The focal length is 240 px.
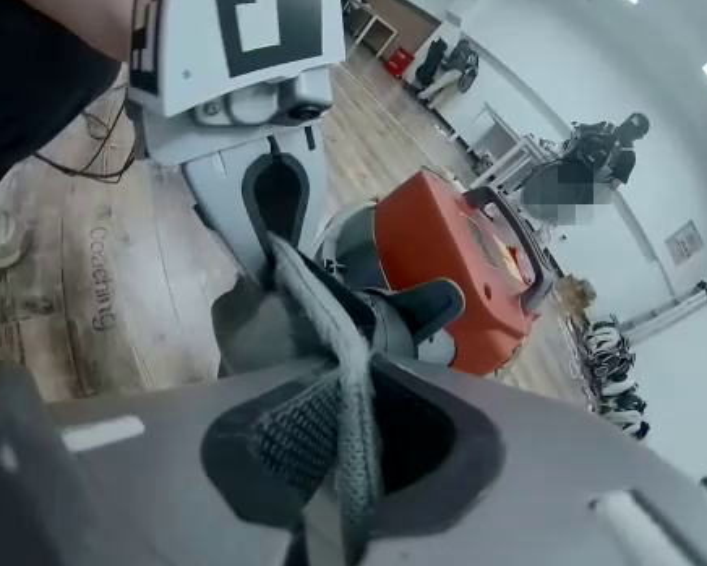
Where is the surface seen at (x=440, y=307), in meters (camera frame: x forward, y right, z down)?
(0.149, 0.053, 0.016)

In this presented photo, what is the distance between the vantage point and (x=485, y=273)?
184mm

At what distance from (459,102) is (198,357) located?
4825 mm

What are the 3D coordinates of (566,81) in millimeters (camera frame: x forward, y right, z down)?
(2080, 3176, -2782)

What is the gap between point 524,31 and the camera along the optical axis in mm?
2028

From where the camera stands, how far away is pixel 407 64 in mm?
3258

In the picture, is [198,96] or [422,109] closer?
[198,96]

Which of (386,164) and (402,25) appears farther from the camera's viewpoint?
(402,25)

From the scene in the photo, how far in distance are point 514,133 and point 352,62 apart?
2243 millimetres

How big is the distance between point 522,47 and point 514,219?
15.359 feet

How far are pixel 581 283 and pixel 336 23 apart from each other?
4156mm

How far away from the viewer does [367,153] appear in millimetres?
1158

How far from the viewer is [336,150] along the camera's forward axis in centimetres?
98.9

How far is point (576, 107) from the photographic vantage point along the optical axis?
2.187 meters

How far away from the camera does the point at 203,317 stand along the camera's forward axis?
1.413ft

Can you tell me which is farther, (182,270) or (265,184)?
(182,270)

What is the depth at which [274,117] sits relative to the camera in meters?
0.106

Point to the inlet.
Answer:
[412,307]
